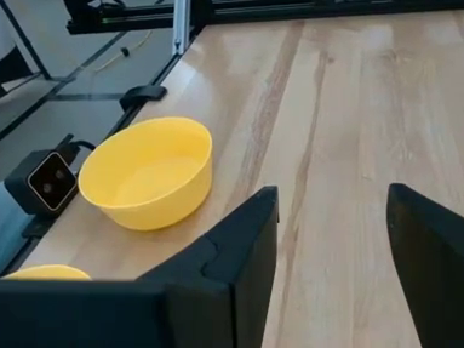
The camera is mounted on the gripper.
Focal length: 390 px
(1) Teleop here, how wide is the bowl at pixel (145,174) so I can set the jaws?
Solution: roughly 0.115 m
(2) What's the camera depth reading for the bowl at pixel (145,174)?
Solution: 0.395 m, roughly.
